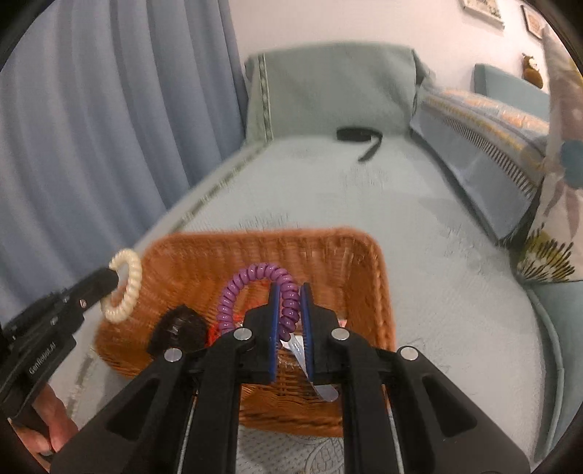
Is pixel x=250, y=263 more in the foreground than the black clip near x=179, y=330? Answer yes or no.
no
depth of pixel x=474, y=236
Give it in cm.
29.5 cm
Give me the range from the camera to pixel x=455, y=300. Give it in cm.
20.8 cm
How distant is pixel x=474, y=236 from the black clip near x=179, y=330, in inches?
17.5 in
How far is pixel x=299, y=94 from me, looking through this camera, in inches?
33.0 in
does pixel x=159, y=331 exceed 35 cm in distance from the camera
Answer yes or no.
no
